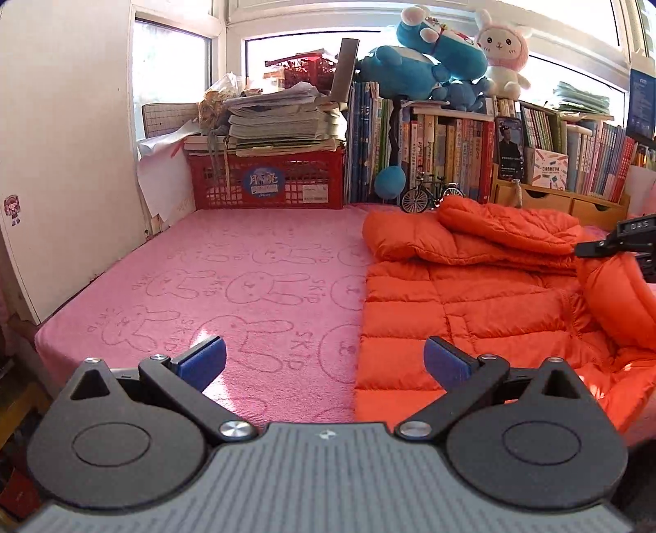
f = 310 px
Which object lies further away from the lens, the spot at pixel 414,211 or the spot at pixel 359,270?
the spot at pixel 414,211
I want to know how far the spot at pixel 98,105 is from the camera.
0.36 m
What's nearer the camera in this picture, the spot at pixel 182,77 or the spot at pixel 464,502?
the spot at pixel 464,502
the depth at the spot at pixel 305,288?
0.38 m
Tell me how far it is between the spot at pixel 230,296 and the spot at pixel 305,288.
0.09 m
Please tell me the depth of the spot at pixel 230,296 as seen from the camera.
0.36 m
